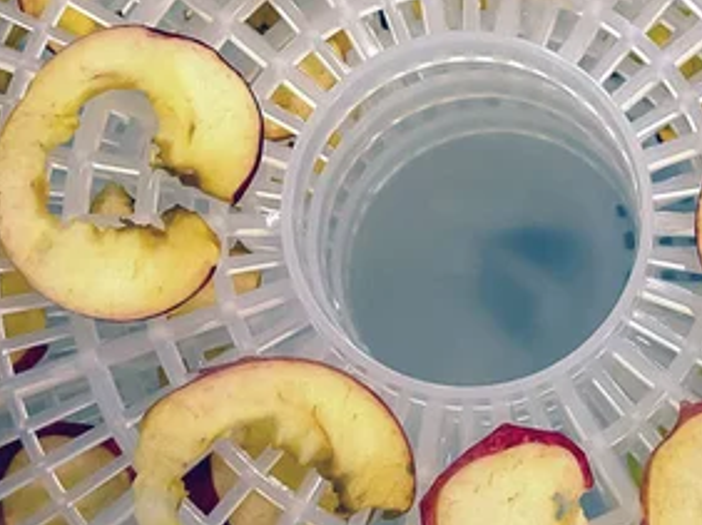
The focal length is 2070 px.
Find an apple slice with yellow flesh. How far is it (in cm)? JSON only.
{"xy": [182, 148], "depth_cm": 47.4}
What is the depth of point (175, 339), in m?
0.490
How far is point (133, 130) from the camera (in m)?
0.510
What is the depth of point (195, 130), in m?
0.472
